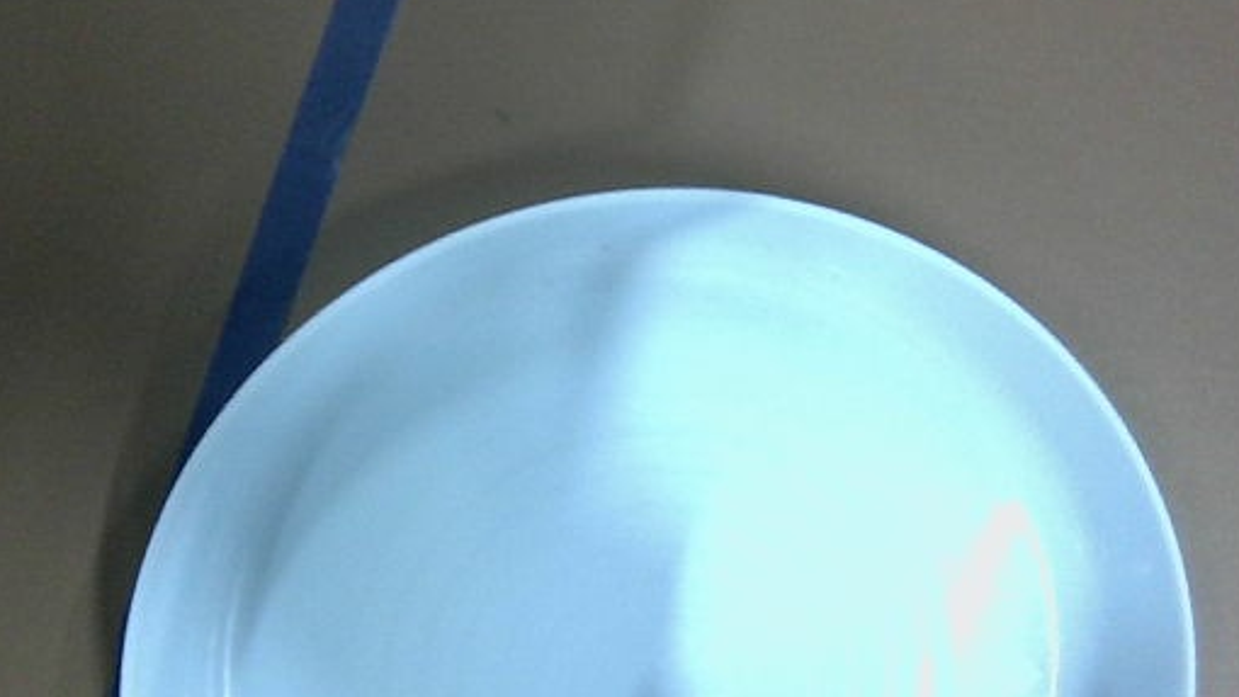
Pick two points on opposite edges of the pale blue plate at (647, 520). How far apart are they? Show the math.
Physical size: about 19.8 cm
Opposite edges: (128, 610), (1179, 555)
Size in pixels = sqrt((1179 - 128)^2 + (610 - 555)^2) = 1052 px
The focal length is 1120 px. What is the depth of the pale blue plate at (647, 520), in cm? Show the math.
Depth = focal length * physical size / size in pixels = 1120 * 19.8 / 1052 = 21.1 cm
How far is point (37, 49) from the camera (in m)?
0.20
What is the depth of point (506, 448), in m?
0.21
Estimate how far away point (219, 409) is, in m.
0.21
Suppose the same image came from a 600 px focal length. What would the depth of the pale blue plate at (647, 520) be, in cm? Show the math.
Depth = focal length * physical size / size in pixels = 600 * 19.8 / 1052 = 11.3 cm
